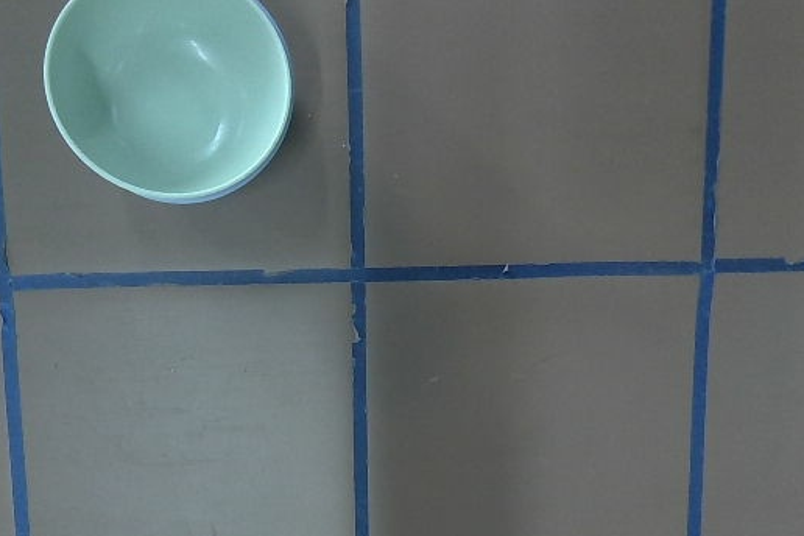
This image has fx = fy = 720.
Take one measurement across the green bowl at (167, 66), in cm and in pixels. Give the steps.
True span ≈ 14.0 cm
Edge pixels: (45, 88), (292, 88)
Apparent span = 292 - 45 = 247 px
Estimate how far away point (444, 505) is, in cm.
51.7
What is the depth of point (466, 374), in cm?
50.6
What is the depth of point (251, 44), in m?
0.440
